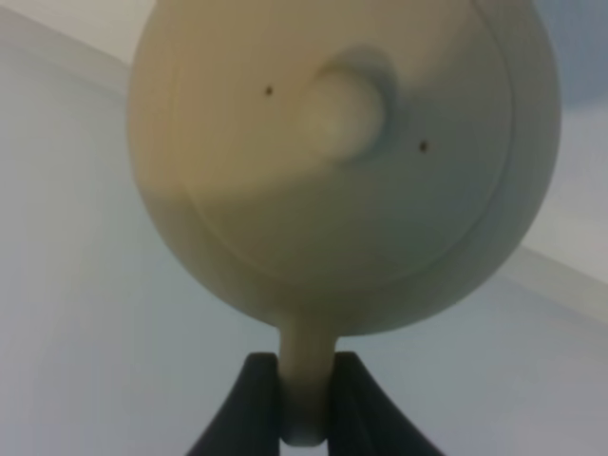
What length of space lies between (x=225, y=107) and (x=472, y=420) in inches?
11.12

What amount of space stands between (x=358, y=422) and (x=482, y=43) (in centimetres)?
7.2

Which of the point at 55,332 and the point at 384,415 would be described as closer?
the point at 384,415

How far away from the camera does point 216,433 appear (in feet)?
0.292

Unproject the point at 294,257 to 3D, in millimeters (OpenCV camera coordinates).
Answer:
(-3, 5, 113)

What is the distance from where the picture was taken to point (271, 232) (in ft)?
0.367

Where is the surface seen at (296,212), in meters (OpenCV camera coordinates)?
(-0.002, -0.004, 0.111)

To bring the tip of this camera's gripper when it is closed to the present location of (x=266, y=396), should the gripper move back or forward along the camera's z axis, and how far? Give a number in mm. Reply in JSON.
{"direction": "back", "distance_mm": 22}

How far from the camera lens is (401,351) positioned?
0.334 metres

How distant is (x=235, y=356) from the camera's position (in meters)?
0.330

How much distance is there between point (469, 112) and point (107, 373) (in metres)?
0.280

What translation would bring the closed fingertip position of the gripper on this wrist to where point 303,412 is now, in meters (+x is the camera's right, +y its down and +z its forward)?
(-0.004, 0.004, -0.013)

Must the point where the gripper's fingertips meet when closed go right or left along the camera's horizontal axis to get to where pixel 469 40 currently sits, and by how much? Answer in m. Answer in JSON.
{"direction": "right", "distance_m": 0.026}

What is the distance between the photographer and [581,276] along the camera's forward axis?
1.042ft

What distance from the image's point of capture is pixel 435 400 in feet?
1.093

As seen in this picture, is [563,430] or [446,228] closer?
[446,228]

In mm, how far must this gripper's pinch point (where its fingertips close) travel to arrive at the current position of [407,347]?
220

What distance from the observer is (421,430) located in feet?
0.290

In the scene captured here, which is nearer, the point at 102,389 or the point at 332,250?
the point at 332,250

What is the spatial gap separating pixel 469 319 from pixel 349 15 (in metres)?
0.256

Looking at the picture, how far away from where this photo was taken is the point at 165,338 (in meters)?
0.323

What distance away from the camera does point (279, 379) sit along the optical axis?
0.112 meters

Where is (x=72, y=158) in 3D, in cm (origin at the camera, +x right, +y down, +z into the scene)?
(-12.8, -4.0, 31.4)

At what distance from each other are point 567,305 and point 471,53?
0.829ft

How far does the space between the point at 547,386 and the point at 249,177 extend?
0.281 meters
